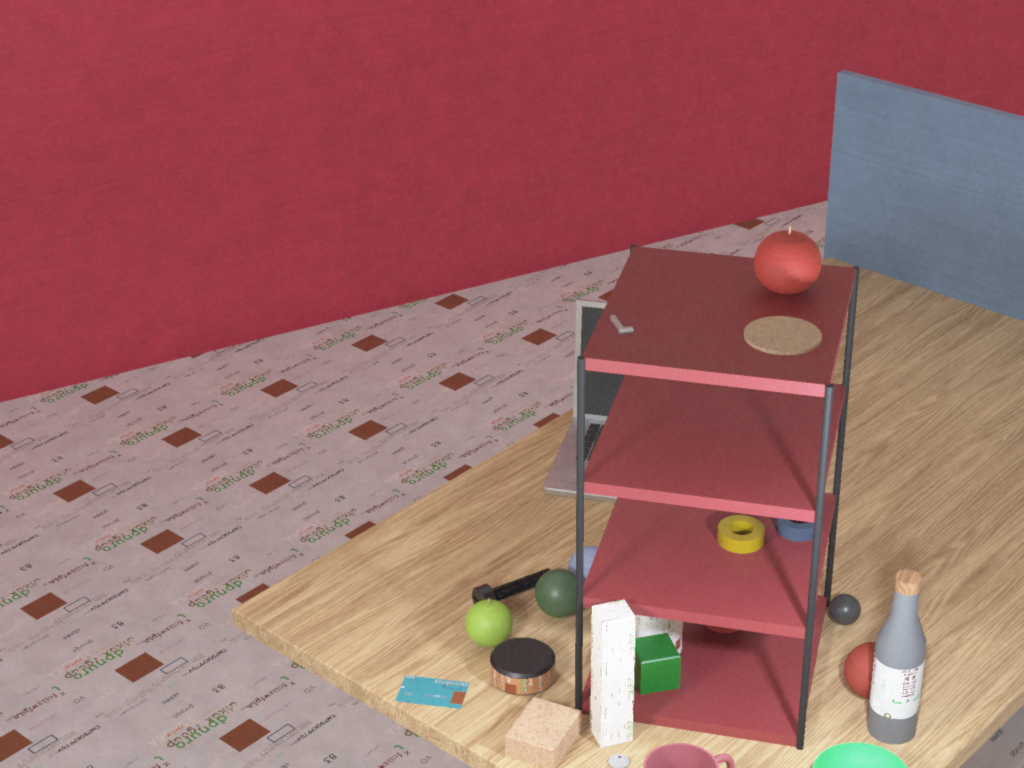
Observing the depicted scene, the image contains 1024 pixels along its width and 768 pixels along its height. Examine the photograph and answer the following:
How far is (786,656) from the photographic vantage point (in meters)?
2.455

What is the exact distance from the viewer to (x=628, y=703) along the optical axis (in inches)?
90.72

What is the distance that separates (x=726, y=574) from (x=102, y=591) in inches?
77.20

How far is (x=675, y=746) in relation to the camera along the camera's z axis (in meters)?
2.205

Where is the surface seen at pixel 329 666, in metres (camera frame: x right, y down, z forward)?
(-0.239, 0.371, 2.474)

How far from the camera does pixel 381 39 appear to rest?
4694 mm

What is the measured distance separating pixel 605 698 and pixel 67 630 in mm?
1834

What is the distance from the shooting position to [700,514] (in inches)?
96.43

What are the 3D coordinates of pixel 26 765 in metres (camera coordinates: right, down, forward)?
(-0.890, 0.699, 3.455)

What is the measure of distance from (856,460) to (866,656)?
58.5 centimetres

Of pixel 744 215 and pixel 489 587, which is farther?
pixel 744 215

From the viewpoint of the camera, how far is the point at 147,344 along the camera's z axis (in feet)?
15.591

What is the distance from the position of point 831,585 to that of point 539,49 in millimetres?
2656

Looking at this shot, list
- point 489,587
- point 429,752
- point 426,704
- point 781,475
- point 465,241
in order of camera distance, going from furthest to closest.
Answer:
point 465,241, point 429,752, point 489,587, point 426,704, point 781,475

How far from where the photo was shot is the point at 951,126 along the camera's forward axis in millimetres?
3253

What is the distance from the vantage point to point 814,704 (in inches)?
94.22

